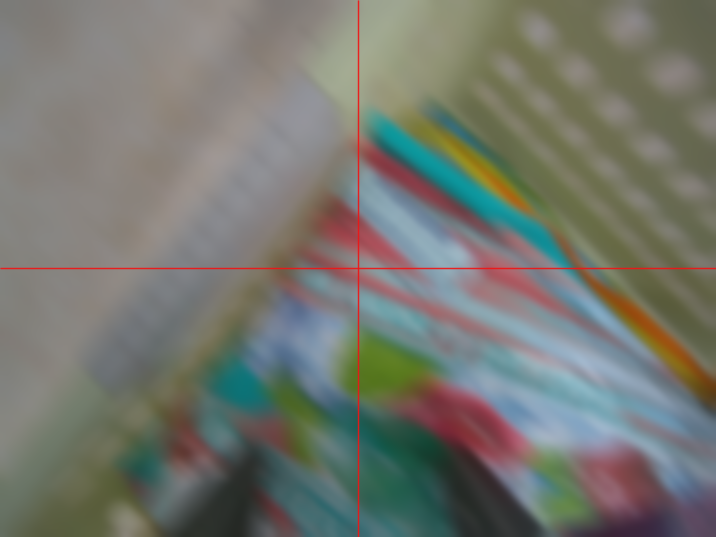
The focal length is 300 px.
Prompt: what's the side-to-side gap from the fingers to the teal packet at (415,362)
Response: Right: 0.7 inches

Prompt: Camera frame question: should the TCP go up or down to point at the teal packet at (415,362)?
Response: Up

